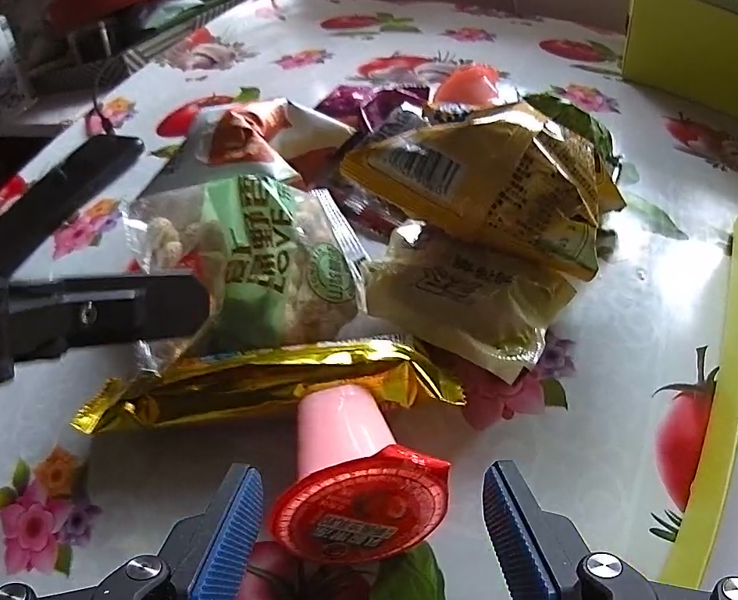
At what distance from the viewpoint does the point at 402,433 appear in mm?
152

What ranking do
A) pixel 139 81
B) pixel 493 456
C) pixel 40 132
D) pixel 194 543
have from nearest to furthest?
pixel 194 543, pixel 493 456, pixel 139 81, pixel 40 132

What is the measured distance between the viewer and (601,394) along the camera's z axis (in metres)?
0.153

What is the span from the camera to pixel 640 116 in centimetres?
29.6

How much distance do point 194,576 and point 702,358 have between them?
187 mm

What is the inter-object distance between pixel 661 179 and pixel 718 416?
166 mm

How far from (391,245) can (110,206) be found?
190 millimetres

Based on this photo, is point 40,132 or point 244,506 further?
point 40,132

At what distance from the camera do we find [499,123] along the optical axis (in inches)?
6.29

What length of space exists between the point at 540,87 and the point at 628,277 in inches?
8.10

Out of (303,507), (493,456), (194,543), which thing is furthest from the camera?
(493,456)

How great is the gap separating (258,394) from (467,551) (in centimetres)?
8.0

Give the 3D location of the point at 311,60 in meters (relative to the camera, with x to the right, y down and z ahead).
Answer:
(-0.051, -0.218, 0.395)

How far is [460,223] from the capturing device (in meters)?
0.168

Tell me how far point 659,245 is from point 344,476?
18.9cm

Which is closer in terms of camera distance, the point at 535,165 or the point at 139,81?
the point at 535,165

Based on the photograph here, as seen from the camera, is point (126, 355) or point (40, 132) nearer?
point (126, 355)

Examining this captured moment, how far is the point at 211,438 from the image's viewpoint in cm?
15.7

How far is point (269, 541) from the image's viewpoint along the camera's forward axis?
0.131m

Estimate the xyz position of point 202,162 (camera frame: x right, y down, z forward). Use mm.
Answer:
(-69, -59, 187)

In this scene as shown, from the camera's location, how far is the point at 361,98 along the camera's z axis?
25.1 centimetres

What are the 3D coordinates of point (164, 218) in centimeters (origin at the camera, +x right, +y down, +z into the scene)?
(-7.3, -3.0, 15.9)

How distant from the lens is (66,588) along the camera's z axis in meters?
0.119
